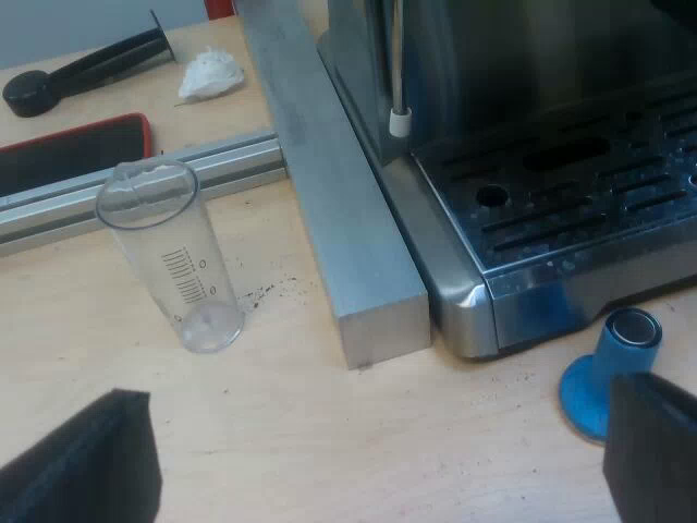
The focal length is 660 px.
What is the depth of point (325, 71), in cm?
51.4
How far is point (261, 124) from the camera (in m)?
0.566
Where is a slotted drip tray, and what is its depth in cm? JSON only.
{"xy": [577, 185], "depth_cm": 39.0}
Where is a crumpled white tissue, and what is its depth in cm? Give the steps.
Location: (212, 74)
Edge pixels: (178, 89), (237, 62)
Size in the image = √((237 - 178)² + (89 - 62)²) = 65 px
Physical size ≈ 5.8 cm
Depth = focal length × physical size / size in the image = 660 × 5.8 / 65 = 58.9 cm
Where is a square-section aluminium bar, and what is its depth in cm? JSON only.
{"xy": [338, 218], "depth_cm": 40.5}
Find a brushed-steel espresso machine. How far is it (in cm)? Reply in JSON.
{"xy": [468, 294], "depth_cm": 35.0}
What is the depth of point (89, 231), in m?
0.500
